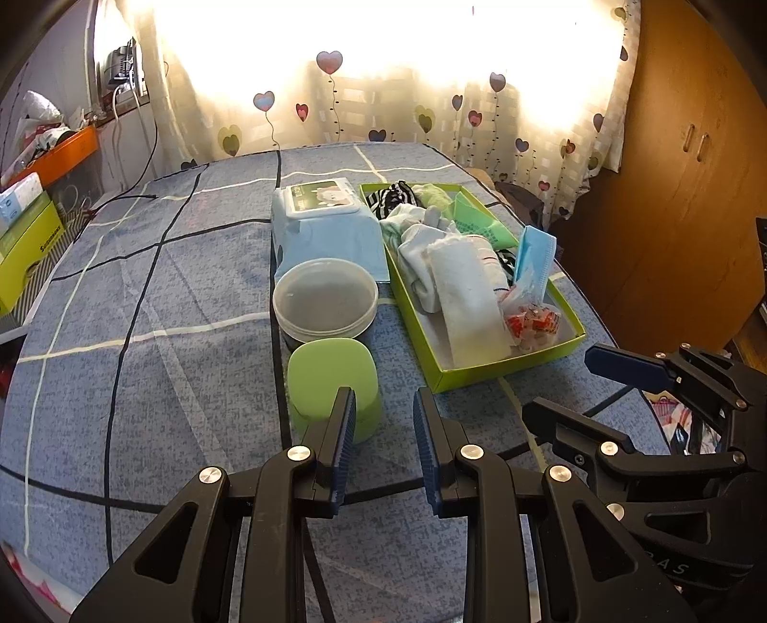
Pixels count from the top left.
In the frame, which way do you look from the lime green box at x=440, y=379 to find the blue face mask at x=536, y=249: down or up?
Up
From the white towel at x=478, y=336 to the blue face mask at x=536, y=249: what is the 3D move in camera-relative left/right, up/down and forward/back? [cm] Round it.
7 centimetres to the right, then 7 centimetres up, then 2 centimetres forward
